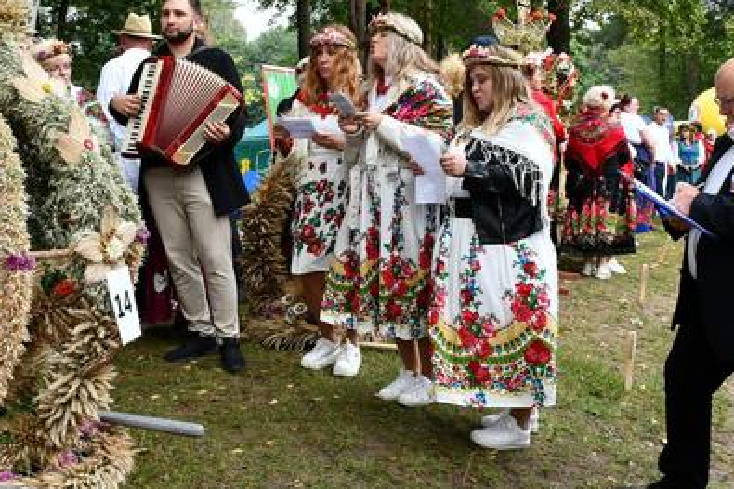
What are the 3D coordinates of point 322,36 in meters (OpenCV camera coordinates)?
(-0.28, -1.32, 5.44)

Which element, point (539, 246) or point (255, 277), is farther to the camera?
point (255, 277)

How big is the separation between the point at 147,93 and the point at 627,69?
54424 mm

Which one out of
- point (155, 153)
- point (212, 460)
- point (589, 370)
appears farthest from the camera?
point (589, 370)

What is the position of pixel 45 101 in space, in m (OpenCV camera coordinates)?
(-1.32, -0.59, 3.48)

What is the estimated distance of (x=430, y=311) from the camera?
451 cm

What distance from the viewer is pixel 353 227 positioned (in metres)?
5.15

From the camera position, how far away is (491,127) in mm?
4278

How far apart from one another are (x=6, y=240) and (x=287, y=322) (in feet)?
10.7

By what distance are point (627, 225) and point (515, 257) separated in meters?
6.71

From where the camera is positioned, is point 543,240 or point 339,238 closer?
point 543,240

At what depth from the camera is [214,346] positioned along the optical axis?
19.7 feet

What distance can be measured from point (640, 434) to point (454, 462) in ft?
4.18

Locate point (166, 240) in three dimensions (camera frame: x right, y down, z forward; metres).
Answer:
(-1.27, -0.02, 5.43)

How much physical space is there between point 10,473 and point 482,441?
2.31m

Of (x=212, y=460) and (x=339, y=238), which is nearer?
(x=212, y=460)

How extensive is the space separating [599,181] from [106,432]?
24.6 ft

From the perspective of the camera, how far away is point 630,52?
51.3 m

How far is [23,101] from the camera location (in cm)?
347

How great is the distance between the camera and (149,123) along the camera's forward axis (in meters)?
4.99

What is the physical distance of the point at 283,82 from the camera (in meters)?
8.92

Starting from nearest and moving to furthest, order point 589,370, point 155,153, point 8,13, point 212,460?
point 8,13, point 212,460, point 155,153, point 589,370

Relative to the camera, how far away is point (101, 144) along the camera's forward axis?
3.70 metres
